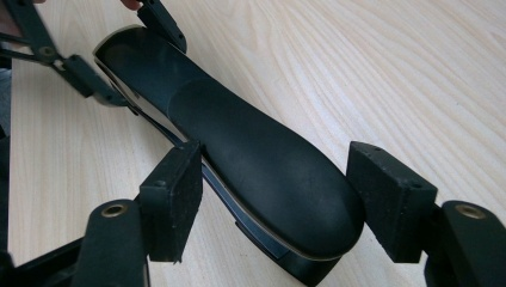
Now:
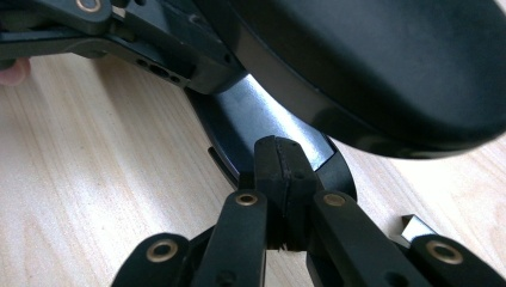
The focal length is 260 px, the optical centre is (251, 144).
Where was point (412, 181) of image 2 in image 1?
out of view
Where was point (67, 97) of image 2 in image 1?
hidden
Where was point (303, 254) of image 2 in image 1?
out of view
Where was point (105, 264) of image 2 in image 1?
out of view
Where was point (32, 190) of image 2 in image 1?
out of view
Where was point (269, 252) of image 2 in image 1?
out of view
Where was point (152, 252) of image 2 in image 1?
on the gripper
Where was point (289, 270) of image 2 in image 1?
out of view
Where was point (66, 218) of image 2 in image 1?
out of view
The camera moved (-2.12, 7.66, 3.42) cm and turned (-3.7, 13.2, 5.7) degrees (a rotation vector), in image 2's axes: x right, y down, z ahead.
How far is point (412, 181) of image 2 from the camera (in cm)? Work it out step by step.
In image 1: out of view, so can't triangulate
Estimated depth ≈ 13.1 cm
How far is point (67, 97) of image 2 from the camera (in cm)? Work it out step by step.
In image 1: hidden, so can't triangulate
Estimated depth ≈ 13.5 cm
